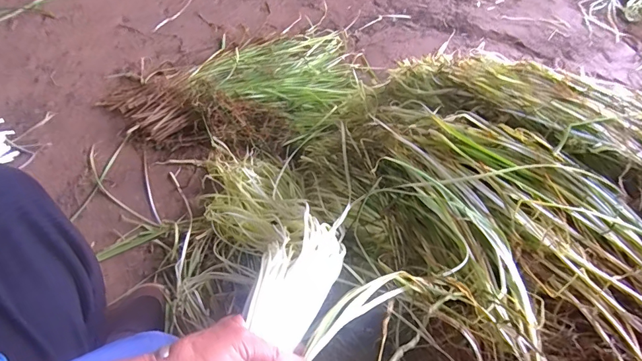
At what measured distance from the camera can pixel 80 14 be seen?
3.289ft

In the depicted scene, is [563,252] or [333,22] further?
[333,22]

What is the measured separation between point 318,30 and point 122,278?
2.519 feet

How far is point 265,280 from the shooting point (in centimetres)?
38.9

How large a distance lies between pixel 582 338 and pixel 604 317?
0.037 meters

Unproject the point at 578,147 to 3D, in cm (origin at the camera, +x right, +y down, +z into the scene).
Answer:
(34.7, -4.4, 52.5)

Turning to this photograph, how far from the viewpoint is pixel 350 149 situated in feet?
2.344

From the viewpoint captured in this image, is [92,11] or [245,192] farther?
[92,11]

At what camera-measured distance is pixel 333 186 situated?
2.211ft

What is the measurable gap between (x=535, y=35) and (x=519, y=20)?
8.0cm

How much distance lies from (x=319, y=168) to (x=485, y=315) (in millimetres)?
385

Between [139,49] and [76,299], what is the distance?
79.7cm

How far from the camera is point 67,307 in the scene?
0.333 meters

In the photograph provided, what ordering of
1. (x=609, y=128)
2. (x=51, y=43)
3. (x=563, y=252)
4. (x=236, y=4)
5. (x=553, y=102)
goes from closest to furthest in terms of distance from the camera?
1. (x=563, y=252)
2. (x=609, y=128)
3. (x=553, y=102)
4. (x=51, y=43)
5. (x=236, y=4)

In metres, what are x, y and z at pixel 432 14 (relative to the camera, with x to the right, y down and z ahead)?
(0.326, -0.484, 1.140)

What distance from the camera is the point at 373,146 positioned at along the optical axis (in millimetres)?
633

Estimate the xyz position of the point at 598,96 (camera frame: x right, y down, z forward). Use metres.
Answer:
(0.415, -0.125, 0.584)

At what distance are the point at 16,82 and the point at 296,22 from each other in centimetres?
68.2

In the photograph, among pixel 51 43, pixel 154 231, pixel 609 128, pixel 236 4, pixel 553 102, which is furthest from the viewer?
pixel 236 4

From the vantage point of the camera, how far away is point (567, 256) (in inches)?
18.51

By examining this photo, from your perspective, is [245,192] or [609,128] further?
[245,192]

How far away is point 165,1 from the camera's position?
1.080 meters

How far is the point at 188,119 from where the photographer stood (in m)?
0.821
